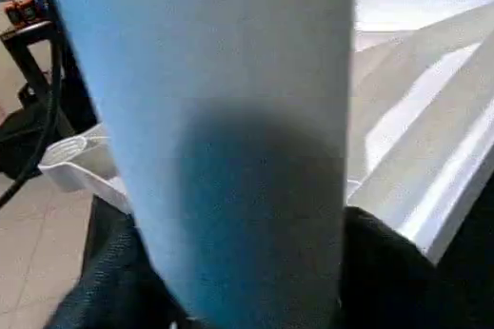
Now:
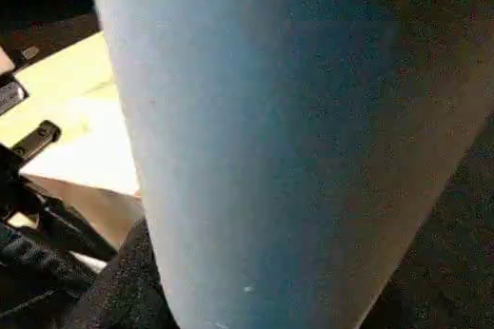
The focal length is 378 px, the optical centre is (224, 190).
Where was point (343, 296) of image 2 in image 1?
on the gripper
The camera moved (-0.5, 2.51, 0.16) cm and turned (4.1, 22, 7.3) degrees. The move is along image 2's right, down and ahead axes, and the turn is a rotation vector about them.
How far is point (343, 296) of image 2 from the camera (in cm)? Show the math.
Same point in image 1: it moves with the camera, so can't triangulate
Depth ≈ 6.0 cm
